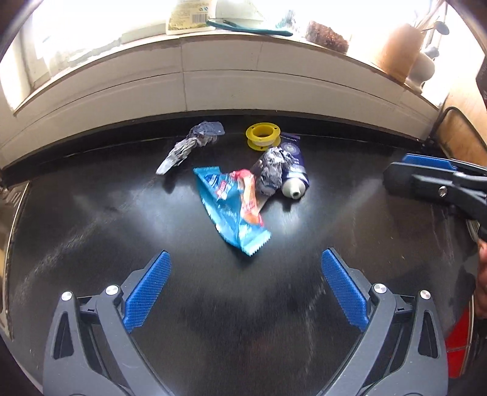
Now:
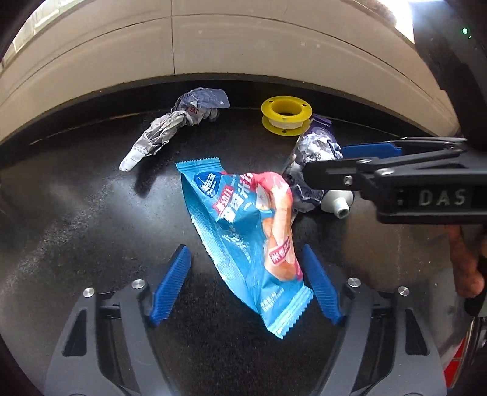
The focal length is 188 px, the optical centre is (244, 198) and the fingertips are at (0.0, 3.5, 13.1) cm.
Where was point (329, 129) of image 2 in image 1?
[295, 143]
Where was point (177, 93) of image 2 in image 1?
[190, 125]
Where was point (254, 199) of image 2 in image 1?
[236, 185]
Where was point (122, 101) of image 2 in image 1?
[150, 129]
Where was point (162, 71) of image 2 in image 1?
[178, 108]
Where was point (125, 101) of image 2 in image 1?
[153, 129]
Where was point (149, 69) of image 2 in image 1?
[169, 107]
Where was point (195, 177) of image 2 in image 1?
[205, 177]
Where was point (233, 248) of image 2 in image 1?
[227, 216]
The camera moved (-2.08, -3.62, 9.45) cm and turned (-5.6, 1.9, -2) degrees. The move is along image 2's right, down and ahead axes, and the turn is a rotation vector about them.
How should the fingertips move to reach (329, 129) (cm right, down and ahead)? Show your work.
Same point in image 1: (295, 143)
Lens distortion: too large to triangulate
Depth by eye ~ 20.5 cm
Right of the camera ~ 10.6 cm
Down from the camera ~ -8.5 cm
From the fingertips = (right, down, depth) - fingertips = (10.6, -8.5, 20.5) - (0.0, 3.5, 13.1) = (10.6, -12.0, 7.4) cm
Between the fingers? no
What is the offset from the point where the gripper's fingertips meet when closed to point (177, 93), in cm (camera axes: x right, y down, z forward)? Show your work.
Same point in image 1: (190, 125)
Lens distortion: too large to triangulate
Depth by eye ~ 18.0 cm
Right of the camera ~ -7.6 cm
Down from the camera ~ -11.8 cm
From the fingertips = (right, down, depth) - fingertips = (-7.6, -11.8, 18.0) - (0.0, 3.5, 13.1) = (-7.6, -15.3, 4.9) cm
Between the fingers? no
